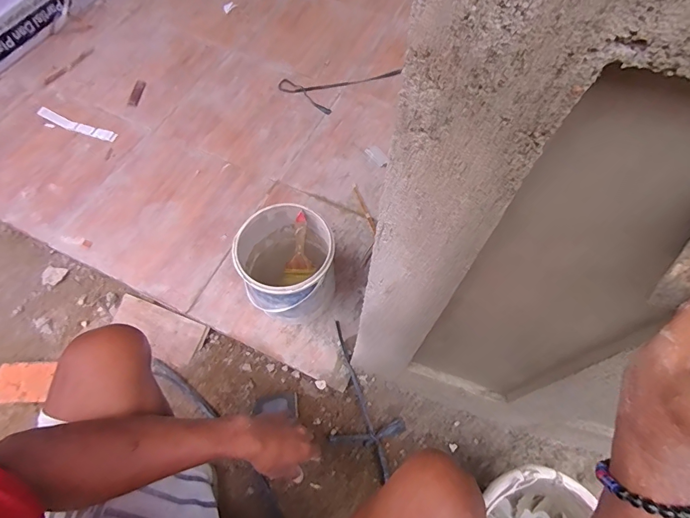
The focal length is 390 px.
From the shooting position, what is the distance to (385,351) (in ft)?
2.077

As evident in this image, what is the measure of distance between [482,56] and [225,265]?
0.771m

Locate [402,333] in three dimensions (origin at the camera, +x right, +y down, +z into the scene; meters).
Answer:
(0.079, 0.103, 0.539)

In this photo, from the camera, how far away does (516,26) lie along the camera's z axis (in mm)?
180

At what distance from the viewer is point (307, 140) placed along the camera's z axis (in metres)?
1.054

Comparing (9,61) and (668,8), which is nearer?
(668,8)

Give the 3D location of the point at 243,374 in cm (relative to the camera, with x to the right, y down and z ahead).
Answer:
(-20.5, 23.3, 78.9)

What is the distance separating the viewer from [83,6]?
118.2 centimetres

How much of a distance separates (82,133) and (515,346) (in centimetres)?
112.3

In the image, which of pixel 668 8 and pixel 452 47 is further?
pixel 452 47

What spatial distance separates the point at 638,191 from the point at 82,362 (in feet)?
1.836

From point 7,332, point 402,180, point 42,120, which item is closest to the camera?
point 402,180

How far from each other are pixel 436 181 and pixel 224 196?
2.551ft

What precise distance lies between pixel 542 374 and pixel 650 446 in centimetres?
30.1

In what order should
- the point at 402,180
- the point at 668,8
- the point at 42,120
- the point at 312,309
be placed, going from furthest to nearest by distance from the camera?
the point at 42,120 → the point at 312,309 → the point at 402,180 → the point at 668,8

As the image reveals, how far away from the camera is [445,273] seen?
14.82 inches

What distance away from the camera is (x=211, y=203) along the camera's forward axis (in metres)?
0.948

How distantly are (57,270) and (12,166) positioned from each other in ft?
1.066

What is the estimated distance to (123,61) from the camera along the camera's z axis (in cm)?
113.2

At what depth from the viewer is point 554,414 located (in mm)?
612

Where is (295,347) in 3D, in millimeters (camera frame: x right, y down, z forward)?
(-102, 182, 799)

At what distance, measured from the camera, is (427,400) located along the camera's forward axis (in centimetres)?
76.6

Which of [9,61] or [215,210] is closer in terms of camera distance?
[215,210]
